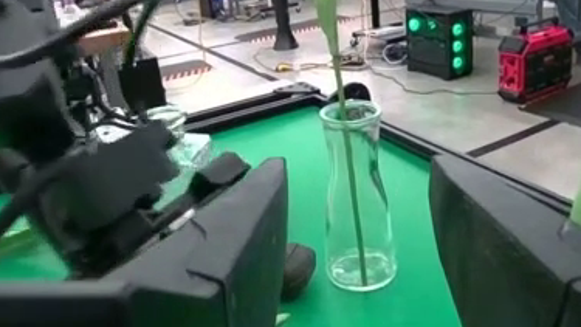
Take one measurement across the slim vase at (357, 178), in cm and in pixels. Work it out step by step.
True size ≈ 14.8 cm
Opposite edges: (355, 101), (361, 290)
Size in the image = √((361 - 355)² + (290 - 101)²) = 189 px
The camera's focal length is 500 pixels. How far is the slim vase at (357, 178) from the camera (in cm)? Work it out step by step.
Distance = focal length · true size / size in the image = 500 · 14.8 / 189 = 39.2 cm
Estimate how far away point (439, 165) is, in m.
0.100
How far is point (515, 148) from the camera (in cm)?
240.7
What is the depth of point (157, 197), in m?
0.281
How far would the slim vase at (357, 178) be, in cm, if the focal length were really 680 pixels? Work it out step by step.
Distance = focal length · true size / size in the image = 680 · 14.8 / 189 = 53.2 cm
